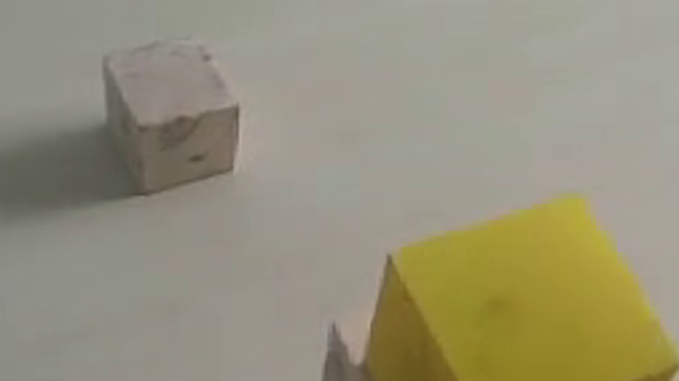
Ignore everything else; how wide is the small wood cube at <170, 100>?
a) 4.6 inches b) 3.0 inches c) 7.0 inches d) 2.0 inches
d
